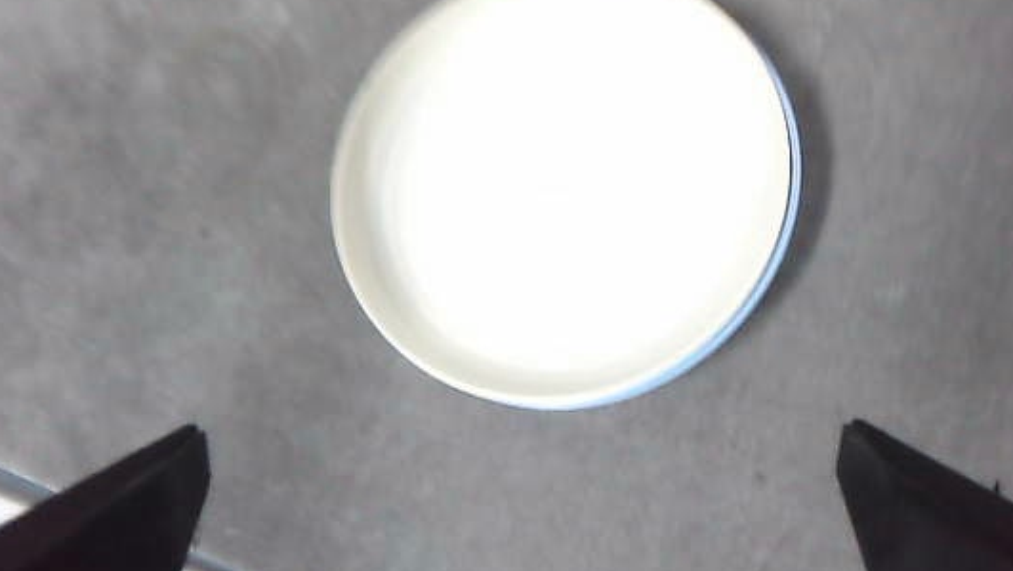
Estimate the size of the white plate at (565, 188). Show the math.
Physical size ≈ 20.4 cm
Opposite edges: (399, 350), (730, 19)
Apparent size = √((730 − 399)² + (350 − 19)²) = 468 px
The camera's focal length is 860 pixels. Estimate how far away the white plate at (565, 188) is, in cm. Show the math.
Depth = focal length × physical size ÷ apparent size = 860 × 20.4 ÷ 468 = 37.5 cm
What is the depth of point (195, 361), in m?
0.447
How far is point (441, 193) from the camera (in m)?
0.414
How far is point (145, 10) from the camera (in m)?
0.533
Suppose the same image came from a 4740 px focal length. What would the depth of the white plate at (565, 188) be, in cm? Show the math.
Depth = focal length × physical size ÷ apparent size = 4740 × 20.4 ÷ 468 = 206.6 cm
